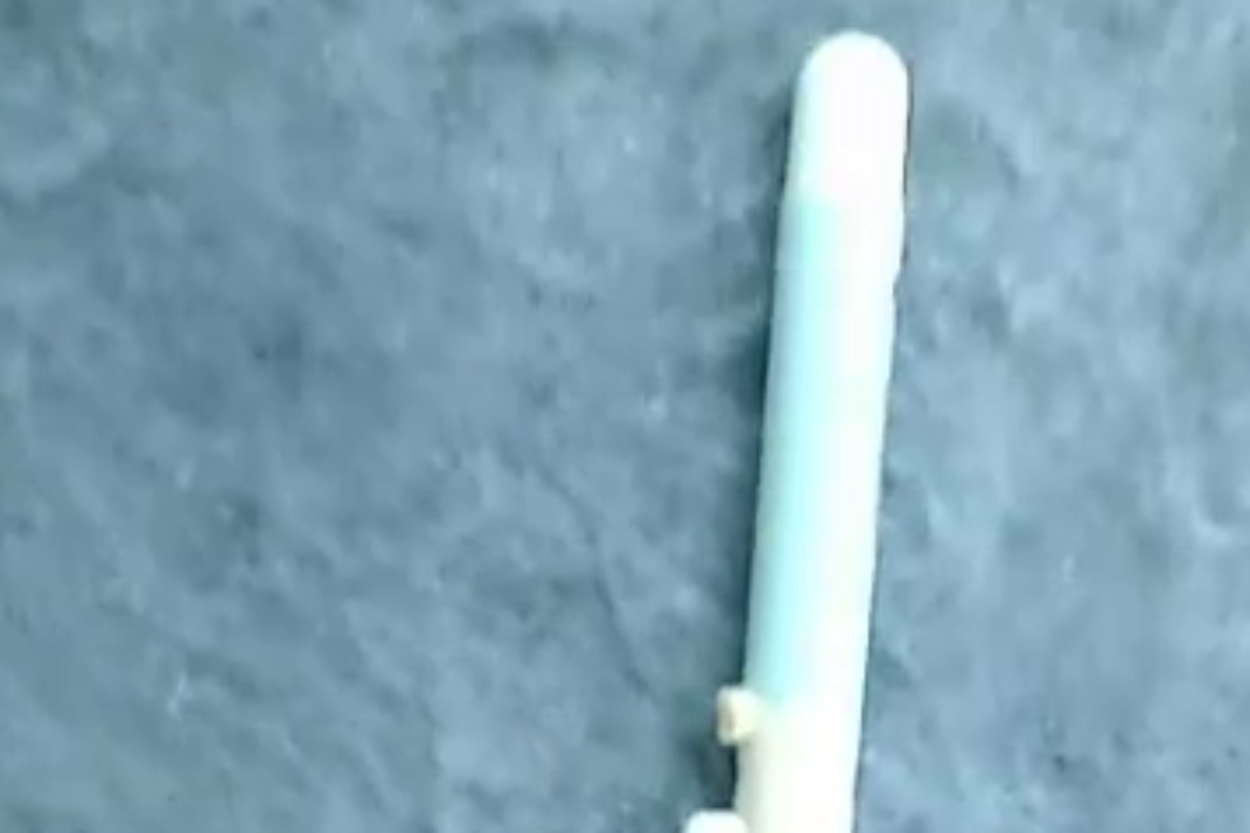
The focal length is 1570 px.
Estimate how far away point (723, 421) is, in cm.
16.1
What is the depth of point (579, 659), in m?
0.163
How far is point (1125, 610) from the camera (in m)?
0.163
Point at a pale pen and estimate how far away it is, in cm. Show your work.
Location: (796, 572)
Opposite edges: (720, 733), (860, 745)
Size in pixels = sqrt((860 - 720)^2 + (745 - 733)^2) = 141 px
Physical size: about 1.4 cm
Depth = focal length * physical size / size in pixels = 1570 * 1.4 / 141 = 15.6 cm
